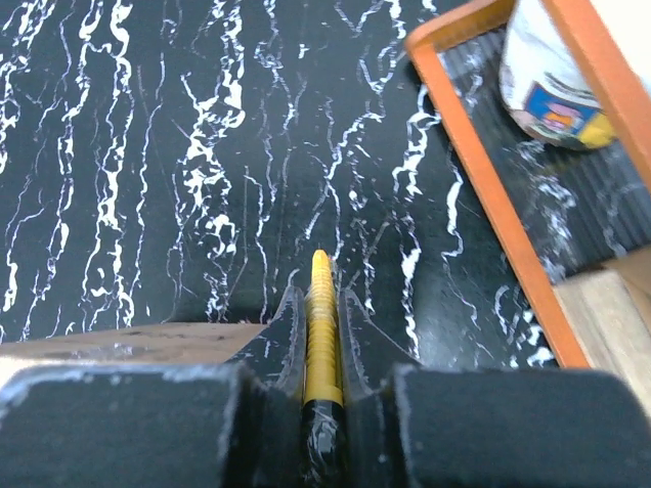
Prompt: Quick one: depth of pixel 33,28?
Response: 48.1cm.

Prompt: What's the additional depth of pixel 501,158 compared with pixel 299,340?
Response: 26.9cm.

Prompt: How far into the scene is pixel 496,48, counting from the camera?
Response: 37.7cm.

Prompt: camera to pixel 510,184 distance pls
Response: 36.1cm.

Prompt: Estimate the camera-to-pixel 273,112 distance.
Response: 41.3cm.

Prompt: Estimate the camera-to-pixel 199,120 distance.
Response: 42.6cm.

